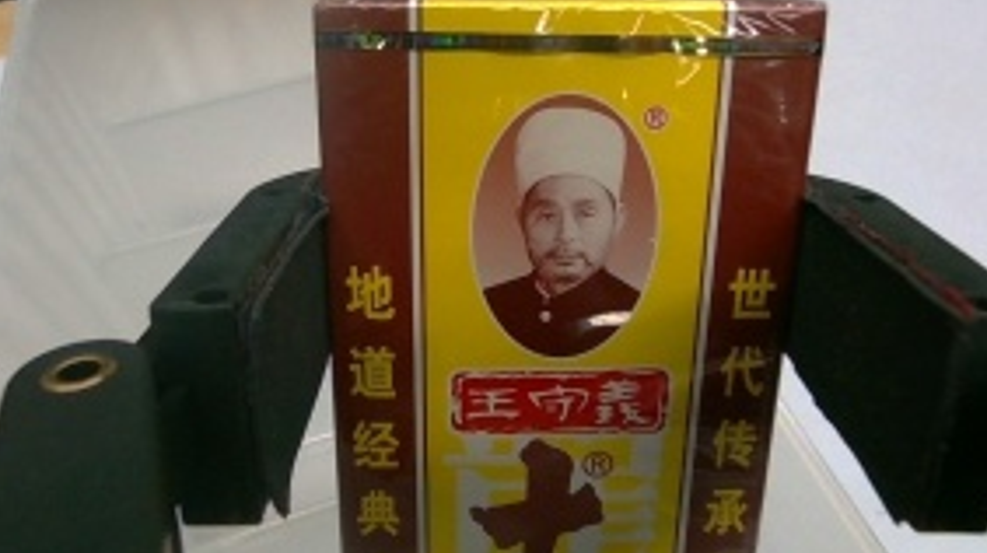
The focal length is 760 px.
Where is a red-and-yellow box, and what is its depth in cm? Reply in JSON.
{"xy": [565, 288], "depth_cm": 8.6}
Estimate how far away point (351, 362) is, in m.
0.09
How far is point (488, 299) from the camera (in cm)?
8.7
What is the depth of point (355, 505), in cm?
9.3
